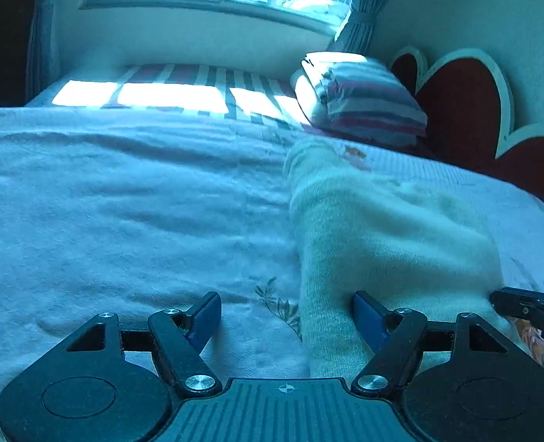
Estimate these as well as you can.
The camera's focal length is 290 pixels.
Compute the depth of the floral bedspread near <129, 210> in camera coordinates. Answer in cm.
18.7 cm
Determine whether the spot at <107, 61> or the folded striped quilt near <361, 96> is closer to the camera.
The folded striped quilt near <361, 96>
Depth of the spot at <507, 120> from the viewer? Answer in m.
0.846 m
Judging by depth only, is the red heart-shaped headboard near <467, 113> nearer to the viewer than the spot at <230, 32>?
Yes
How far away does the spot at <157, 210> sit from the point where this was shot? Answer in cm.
19.5 cm
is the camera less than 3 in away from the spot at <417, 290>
No
